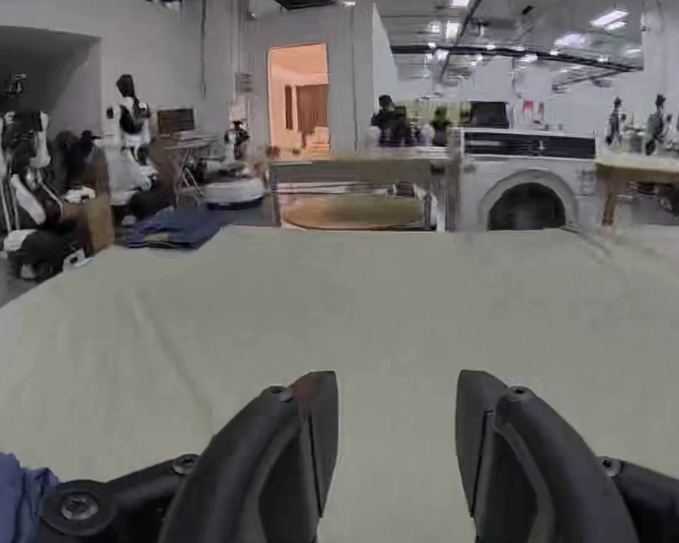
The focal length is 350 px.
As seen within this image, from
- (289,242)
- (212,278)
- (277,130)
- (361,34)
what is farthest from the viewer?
(277,130)

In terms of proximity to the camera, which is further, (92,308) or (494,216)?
(494,216)

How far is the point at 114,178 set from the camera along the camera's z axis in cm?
401.4

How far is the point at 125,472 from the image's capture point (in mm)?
275

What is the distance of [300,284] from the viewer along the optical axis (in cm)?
66.6

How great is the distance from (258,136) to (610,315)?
6599 mm

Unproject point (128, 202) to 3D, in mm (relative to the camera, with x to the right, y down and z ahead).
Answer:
(-2123, -603, 3095)

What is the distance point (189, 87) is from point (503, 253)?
6214 mm

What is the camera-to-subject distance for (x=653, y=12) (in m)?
3.23

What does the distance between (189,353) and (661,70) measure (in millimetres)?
7361

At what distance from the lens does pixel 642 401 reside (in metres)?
0.29

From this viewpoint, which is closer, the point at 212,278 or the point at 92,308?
the point at 92,308

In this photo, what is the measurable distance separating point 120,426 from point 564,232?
3.474 ft

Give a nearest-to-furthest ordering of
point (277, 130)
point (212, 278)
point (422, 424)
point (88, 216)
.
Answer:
1. point (422, 424)
2. point (212, 278)
3. point (88, 216)
4. point (277, 130)

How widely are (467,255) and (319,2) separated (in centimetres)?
634.3

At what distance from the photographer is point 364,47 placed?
530.1 cm

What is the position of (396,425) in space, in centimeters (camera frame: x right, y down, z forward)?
(5.4, 16.3, 34.4)

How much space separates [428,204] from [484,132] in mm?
522

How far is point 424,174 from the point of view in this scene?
1.46 m

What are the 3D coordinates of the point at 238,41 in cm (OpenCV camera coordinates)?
(-194.6, -396.8, 519.2)

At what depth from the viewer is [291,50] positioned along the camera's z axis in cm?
576.1

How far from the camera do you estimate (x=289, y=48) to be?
5.58 metres

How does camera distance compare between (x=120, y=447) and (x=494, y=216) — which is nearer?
(x=120, y=447)
